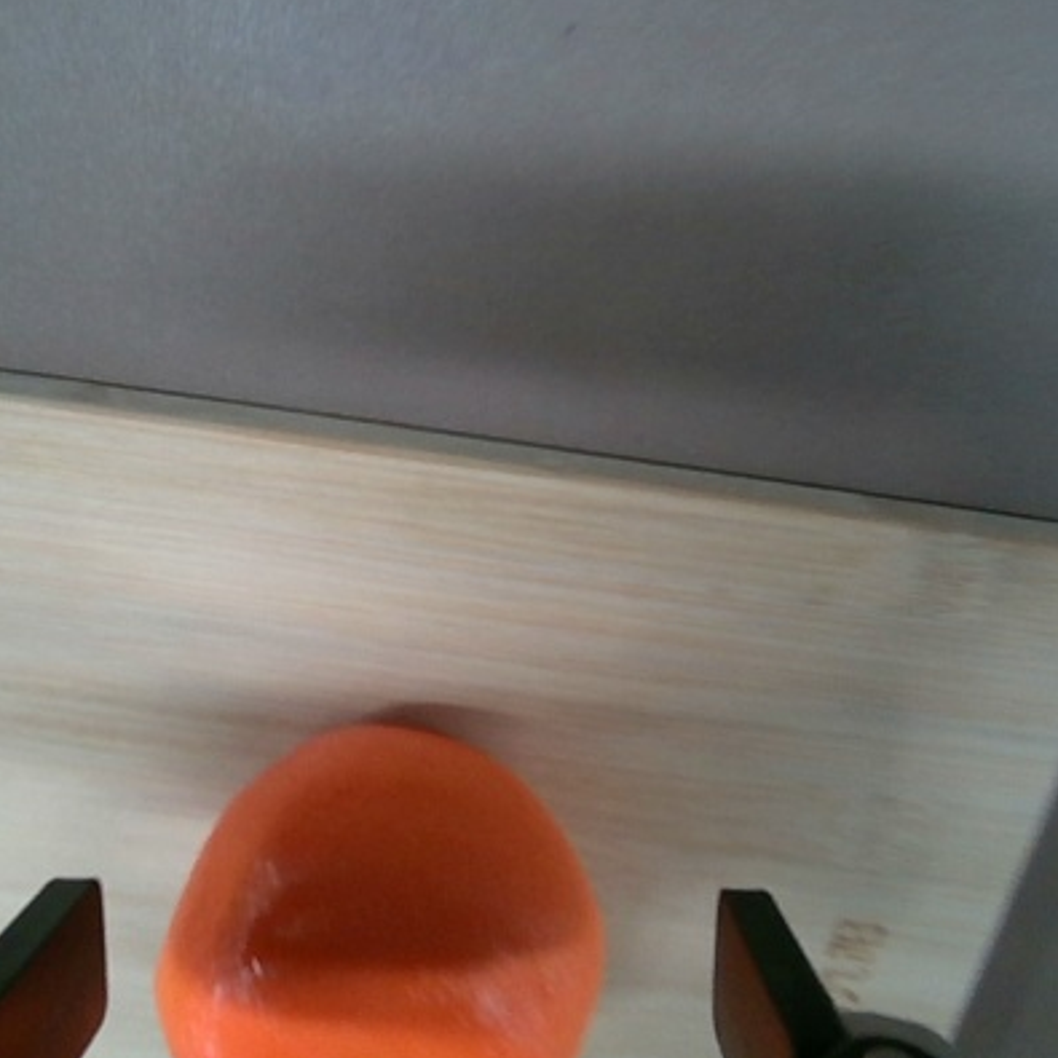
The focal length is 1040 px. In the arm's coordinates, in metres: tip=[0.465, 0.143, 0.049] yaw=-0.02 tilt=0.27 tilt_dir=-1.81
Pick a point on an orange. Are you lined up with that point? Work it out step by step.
Orange: at (381, 962)
Where the gripper would land: (412, 945)
Error right in the image ≈ -0.003 m
Error up in the image ≈ 0.008 m
Image right, in the arm's axes = (cos(yaw), sin(yaw)) = (cos(-0.02), sin(-0.02)) = (1.000, -0.020)
Image up, in the arm's axes = (-sin(yaw), cos(yaw)) = (0.020, 1.000)
Move = error right × image right + error up × image up = -0.003 × (1.000, -0.020) + 0.008 × (0.020, 1.000) = (-0.003, 0.008) m
New position = tip + move = (0.465, 0.143) + (-0.003, 0.008) = (0.462, 0.151) m
Distance to move = √((-0.003)² + 0.008²) = 0.009 m
Lined up (within 0.02 m)? 0.009 < 0.02, so yes
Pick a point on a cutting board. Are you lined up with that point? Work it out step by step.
Cutting board: at (20, 620)
Where the gripper would land: (412, 945)
Error right in the image ≈ -0.077 m
Error up in the image ≈ 0.038 m
Image right, in the arm's axes = (cos(yaw), sin(yaw)) = (cos(-0.02), sin(-0.02)) = (1.000, -0.020)
Image up, in the arm's axes = (-sin(yaw), cos(yaw)) = (0.020, 1.000)
Move = error right × image right + error up × image up = -0.077 × (1.000, -0.020) + 0.038 × (0.020, 1.000) = (-0.076, 0.040) m
New position = tip + move = (0.465, 0.143) + (-0.076, 0.040) = (0.389, 0.183) m
Distance to move = √((-0.076)² + 0.040²) = 0.086 m
Lined up (within 0.02 m)? 0.086 ≥ 0.02, so no
